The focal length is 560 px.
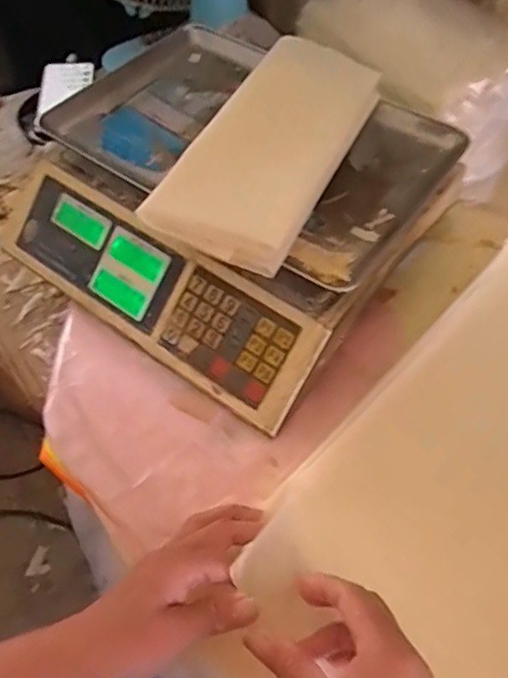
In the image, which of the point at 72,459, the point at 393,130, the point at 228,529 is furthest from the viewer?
the point at 393,130

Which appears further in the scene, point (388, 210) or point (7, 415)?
point (7, 415)

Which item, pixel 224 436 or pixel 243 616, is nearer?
pixel 243 616

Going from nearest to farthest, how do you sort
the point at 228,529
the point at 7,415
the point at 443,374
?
1. the point at 228,529
2. the point at 443,374
3. the point at 7,415

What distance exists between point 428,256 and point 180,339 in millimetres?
277

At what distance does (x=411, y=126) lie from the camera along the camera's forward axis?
20.98 inches

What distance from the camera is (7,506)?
98.9 centimetres

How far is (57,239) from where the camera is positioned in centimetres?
53.4

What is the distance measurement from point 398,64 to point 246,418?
41.3 centimetres

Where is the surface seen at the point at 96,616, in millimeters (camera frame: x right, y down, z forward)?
(-90, 158, 320)

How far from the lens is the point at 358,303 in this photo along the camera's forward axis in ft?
1.518

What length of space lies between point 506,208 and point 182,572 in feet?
1.716

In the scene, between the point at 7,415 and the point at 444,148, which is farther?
the point at 7,415

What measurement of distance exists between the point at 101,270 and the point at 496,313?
0.361m

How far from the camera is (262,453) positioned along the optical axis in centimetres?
45.1

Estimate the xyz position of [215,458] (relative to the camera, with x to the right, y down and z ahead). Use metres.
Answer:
(-0.031, 0.095, 0.449)

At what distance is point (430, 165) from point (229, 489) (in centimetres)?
33.4

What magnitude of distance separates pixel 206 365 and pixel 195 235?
11.0 cm

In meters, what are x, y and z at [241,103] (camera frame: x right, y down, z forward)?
(-0.011, -0.206, 0.492)

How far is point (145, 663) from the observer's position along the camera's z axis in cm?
31.2

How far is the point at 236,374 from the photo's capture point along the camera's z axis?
46.2 centimetres

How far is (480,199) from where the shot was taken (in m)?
0.624

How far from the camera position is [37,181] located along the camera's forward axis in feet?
1.783
